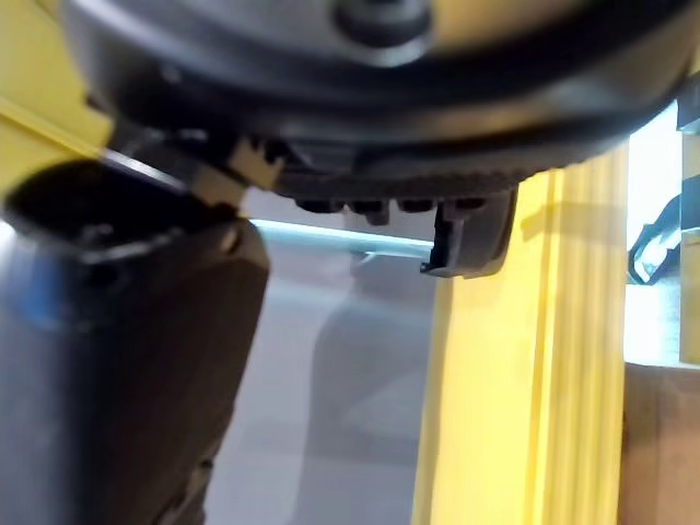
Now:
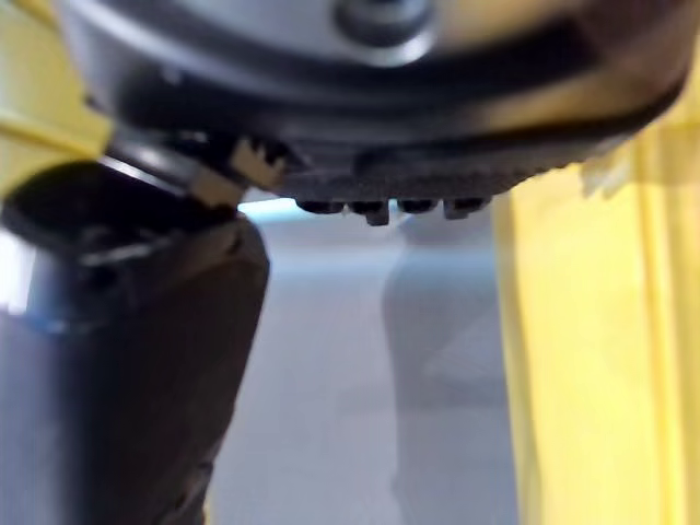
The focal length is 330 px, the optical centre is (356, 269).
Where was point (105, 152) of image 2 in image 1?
on the gripper
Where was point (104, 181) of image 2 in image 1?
on the gripper
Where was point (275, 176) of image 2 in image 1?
on the gripper
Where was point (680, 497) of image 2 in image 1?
out of view
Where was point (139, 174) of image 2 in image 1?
moved
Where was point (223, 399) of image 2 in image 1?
on the gripper
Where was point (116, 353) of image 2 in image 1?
on the gripper
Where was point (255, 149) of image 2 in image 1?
on the gripper
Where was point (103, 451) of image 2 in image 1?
on the gripper
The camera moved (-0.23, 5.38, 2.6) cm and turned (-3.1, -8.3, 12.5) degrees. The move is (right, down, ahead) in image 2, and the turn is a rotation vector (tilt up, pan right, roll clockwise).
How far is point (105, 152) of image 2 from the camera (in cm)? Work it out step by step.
Same point in image 1: it moves with the camera, so can't triangulate
Estimated depth ≈ 4.9 cm
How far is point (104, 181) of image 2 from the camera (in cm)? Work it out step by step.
Same point in image 1: it moves with the camera, so can't triangulate
Estimated depth ≈ 4.5 cm
